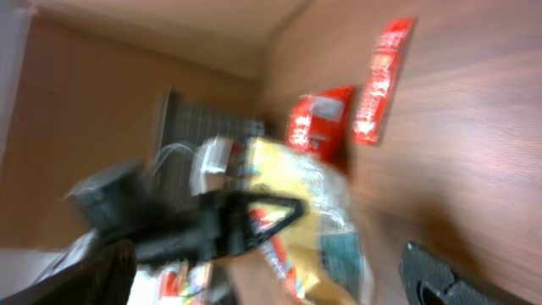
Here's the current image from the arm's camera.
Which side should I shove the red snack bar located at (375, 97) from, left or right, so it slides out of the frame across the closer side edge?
left
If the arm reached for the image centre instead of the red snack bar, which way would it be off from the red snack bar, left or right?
left
